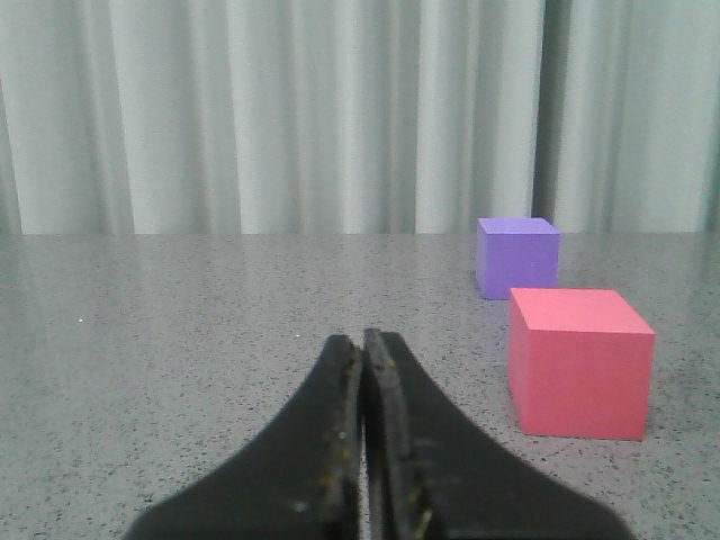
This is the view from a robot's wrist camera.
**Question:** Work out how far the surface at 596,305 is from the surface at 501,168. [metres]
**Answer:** about 0.425 meters

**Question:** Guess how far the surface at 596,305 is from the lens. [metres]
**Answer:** about 0.305 meters

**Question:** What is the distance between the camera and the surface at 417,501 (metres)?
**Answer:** about 0.064 meters

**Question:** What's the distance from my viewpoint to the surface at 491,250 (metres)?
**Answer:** about 0.471 meters

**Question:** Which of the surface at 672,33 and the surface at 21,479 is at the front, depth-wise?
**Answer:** the surface at 21,479

